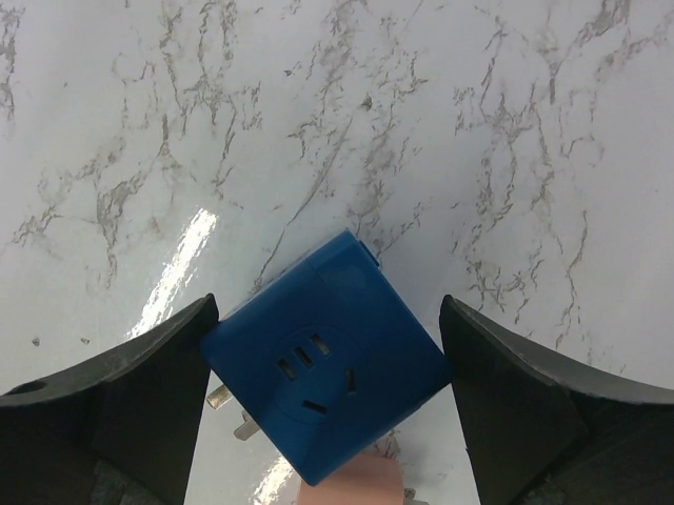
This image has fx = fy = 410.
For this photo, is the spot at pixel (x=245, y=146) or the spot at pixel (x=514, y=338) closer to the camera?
the spot at pixel (x=514, y=338)
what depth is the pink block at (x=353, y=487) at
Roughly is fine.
0.18 meters
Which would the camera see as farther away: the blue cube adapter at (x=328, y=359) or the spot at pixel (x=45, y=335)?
the spot at pixel (x=45, y=335)
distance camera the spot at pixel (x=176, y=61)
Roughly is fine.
0.18 meters
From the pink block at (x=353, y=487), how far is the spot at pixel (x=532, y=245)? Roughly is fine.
0.13 meters
